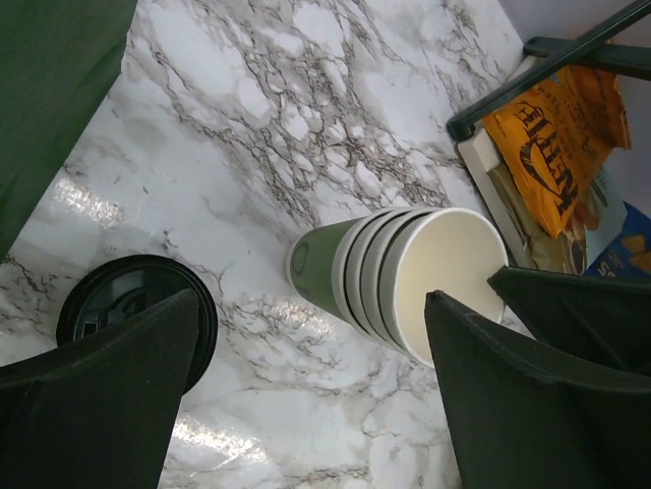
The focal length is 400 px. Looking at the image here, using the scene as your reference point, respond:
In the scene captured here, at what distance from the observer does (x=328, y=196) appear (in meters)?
0.371

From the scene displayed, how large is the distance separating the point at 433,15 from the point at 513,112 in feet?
0.471

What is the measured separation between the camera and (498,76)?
1.726ft

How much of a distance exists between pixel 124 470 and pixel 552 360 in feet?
0.334

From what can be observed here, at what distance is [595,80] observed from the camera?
536 millimetres

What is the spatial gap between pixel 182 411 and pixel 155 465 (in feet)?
0.673

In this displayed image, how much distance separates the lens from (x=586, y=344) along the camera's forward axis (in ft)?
0.680

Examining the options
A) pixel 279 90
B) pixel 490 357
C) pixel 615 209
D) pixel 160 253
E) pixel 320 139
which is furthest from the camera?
pixel 615 209

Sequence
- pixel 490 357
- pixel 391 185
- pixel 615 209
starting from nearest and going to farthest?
pixel 490 357 < pixel 391 185 < pixel 615 209

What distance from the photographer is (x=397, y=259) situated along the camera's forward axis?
0.639ft

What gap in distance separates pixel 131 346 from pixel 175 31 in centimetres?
27.6

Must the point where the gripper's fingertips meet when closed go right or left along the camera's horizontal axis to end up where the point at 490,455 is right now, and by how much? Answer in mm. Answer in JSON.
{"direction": "right", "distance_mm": 44}

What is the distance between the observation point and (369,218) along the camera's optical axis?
23.9 cm

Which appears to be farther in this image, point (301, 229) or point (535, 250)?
point (535, 250)

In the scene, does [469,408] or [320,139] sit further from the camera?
[320,139]

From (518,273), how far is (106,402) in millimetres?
215

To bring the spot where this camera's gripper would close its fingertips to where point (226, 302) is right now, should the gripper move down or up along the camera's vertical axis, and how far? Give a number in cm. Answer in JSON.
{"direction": "down", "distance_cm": 2.3}

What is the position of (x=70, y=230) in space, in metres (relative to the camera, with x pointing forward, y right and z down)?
(0.257, -0.168, -0.012)

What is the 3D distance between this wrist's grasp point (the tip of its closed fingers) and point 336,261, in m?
0.090

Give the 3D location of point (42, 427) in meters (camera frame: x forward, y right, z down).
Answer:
(0.069, -0.050, 0.031)

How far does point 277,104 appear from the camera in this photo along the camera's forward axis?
1.117 ft

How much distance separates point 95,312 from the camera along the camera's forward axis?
232 millimetres

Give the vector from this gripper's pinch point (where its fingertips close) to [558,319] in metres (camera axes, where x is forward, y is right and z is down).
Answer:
(0.066, 0.132, 0.019)

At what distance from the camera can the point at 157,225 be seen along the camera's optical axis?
0.287 metres

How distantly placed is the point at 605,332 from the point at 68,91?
0.947 feet

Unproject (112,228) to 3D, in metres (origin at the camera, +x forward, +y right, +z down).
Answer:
(0.270, -0.147, -0.014)

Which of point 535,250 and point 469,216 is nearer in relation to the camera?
point 469,216
